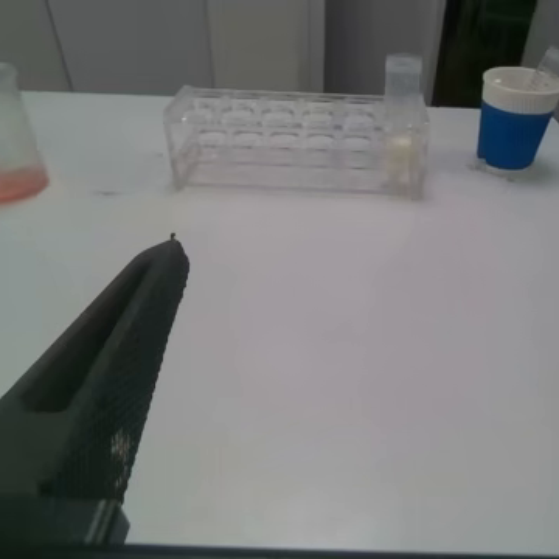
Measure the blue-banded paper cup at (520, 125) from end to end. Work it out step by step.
Actual span ~ 10.2 cm
Endpoints: (517, 169), (525, 68)
Span in the image = sqrt((525 - 517)**2 + (169 - 68)**2) = 101 px
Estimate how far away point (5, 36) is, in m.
1.268
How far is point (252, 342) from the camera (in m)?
0.336
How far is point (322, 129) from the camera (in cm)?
46.7
